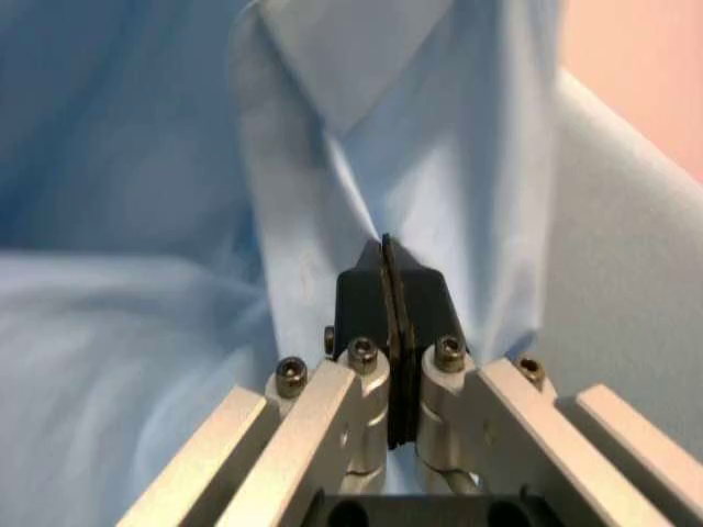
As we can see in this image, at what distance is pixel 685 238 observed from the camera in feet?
1.283

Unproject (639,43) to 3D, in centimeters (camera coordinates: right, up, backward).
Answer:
(39.4, 22.0, -48.0)

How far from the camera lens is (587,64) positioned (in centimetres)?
51.0

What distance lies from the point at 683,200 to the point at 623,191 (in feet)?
0.195

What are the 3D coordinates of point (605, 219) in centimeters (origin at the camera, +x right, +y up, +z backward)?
(30.4, 3.8, -41.9)

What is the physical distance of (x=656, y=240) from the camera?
398 millimetres

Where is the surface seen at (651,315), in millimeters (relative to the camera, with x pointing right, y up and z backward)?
(338, -45, -394)

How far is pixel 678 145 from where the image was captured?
0.470 m

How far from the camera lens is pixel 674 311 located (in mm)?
385

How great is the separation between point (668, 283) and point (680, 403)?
96 mm

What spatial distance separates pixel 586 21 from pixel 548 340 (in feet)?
1.137

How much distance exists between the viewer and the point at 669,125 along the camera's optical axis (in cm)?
47.2

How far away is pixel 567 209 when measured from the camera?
0.436 meters

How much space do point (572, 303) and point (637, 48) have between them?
0.285 m

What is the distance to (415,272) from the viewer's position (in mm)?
120

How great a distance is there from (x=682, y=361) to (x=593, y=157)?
0.631ft

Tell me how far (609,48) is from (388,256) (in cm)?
55.2

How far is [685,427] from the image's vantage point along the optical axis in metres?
0.376
